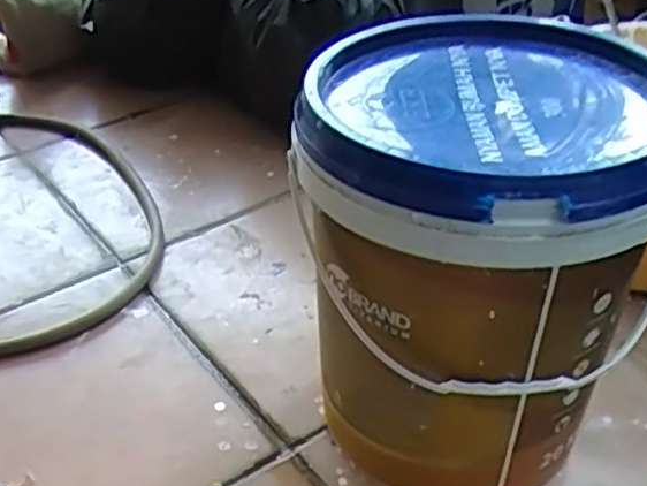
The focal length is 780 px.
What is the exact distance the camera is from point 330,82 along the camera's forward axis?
0.691 m

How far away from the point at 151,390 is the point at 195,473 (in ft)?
0.411

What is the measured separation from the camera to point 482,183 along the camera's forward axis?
532 mm

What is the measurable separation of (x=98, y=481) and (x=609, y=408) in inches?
21.23

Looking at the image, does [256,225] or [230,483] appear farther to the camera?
[256,225]

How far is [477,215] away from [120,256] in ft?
2.270

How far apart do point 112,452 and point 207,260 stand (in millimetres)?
343

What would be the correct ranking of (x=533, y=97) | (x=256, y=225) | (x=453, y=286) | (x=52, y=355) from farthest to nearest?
1. (x=256, y=225)
2. (x=52, y=355)
3. (x=533, y=97)
4. (x=453, y=286)

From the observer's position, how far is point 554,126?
2.056ft

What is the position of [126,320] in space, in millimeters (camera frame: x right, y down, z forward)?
(-250, 98, 973)

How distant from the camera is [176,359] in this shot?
36.03 inches

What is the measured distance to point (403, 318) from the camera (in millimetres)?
629

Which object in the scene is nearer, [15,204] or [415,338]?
[415,338]

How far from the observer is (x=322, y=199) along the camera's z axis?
626 millimetres

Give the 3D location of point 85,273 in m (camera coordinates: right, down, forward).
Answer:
(-0.327, 0.042, 1.056)

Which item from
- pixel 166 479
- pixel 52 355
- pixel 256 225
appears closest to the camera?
pixel 166 479

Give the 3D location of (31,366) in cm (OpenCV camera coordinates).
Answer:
(-35.0, 14.8, 91.0)

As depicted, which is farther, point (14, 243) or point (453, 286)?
point (14, 243)

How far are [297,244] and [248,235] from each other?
8.2 centimetres

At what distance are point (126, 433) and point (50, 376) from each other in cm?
14.0

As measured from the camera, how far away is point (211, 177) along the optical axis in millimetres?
1272

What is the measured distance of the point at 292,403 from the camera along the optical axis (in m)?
0.867

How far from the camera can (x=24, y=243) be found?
1.127m
